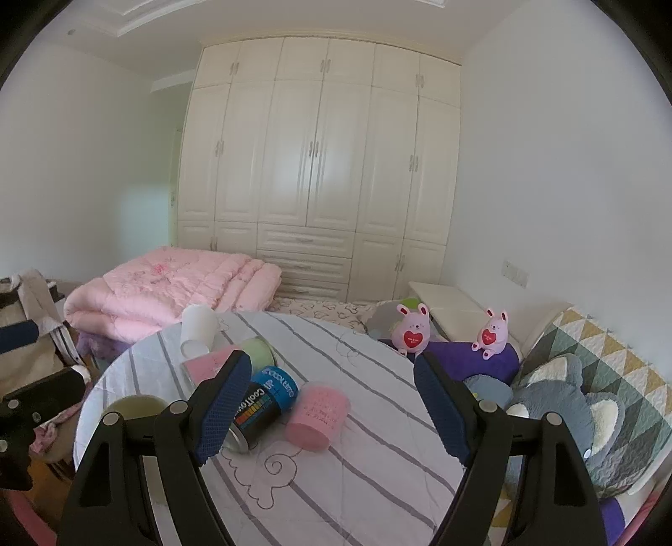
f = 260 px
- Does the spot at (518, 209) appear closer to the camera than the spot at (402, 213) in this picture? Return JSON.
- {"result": true}
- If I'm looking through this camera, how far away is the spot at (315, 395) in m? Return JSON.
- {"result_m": 0.29}
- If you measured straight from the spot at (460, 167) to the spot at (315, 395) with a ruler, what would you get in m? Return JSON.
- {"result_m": 2.12}
